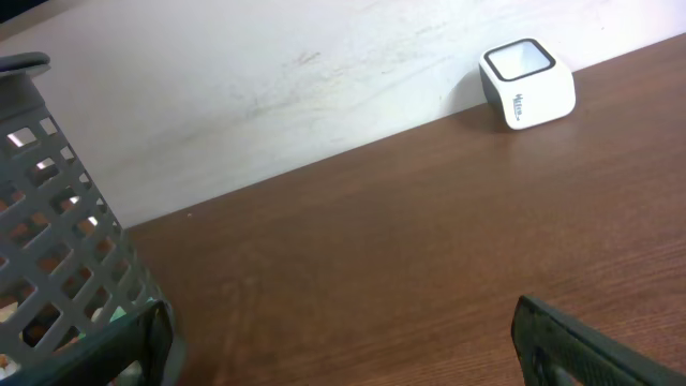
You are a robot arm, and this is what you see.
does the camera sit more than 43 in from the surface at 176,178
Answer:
No
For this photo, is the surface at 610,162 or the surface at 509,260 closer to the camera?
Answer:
surface at 509,260
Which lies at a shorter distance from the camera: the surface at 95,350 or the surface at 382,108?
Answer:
surface at 95,350
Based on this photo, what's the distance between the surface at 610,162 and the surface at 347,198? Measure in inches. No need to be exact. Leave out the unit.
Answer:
12
